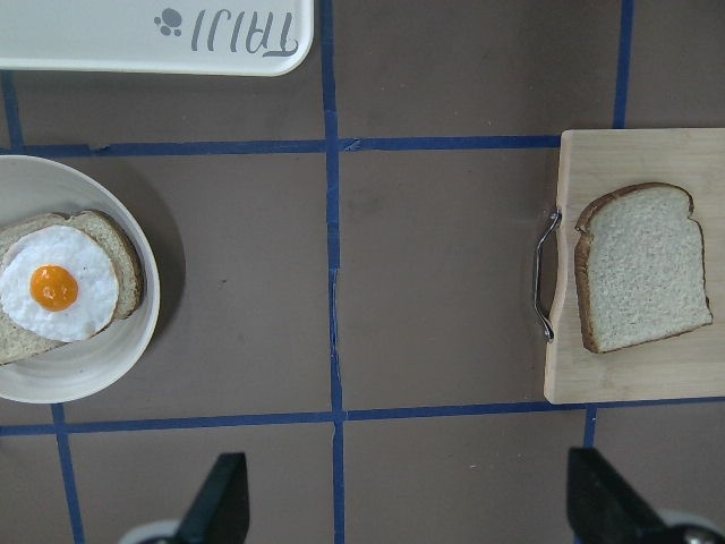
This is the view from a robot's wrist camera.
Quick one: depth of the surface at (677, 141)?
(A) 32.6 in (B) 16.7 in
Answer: B
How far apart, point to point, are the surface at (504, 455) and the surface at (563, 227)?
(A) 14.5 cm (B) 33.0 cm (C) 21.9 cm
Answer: C
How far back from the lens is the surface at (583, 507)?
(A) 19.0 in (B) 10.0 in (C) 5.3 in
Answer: C
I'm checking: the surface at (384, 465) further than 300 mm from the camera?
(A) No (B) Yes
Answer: B
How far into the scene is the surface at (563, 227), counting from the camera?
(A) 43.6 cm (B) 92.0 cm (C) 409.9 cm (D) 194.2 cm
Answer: A
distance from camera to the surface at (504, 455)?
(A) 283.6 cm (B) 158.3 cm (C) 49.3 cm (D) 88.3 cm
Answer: C
